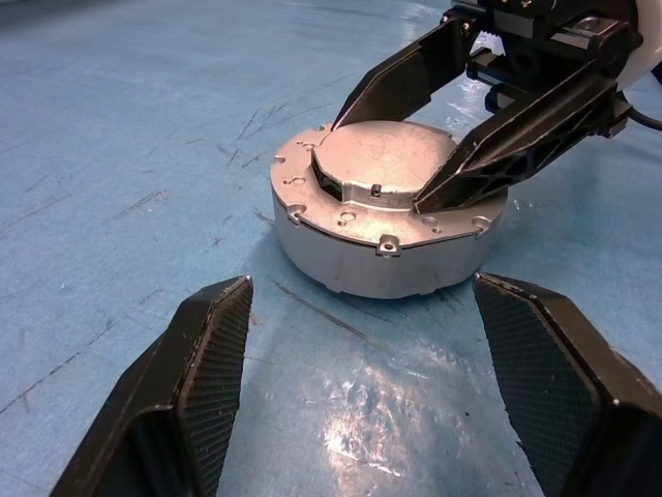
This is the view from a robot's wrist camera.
(1) Depth reading at the motor housing at pixel (385, 232)?
Solution: 133mm
(2) Depth reading at pixel (546, 123)?
Solution: 126mm
(3) Depth reading at pixel (254, 94)?
Solution: 300mm
(4) Depth reading at pixel (338, 402)?
Solution: 129mm
(5) Depth reading at pixel (530, 33)?
Solution: 141mm
(6) Depth reading at pixel (215, 266)?
Solution: 172mm
